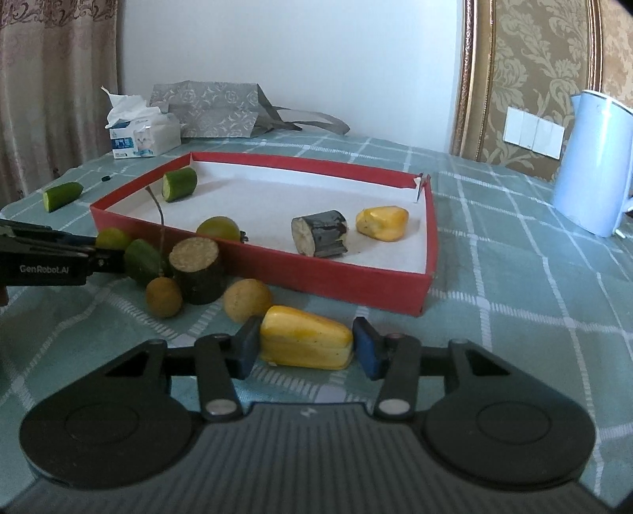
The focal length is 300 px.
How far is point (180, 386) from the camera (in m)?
0.13
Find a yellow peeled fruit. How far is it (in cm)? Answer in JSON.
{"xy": [383, 223], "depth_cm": 24.7}
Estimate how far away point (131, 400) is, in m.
0.05
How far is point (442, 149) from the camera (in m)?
0.72
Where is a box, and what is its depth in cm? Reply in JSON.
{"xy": [152, 136], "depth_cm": 47.6}
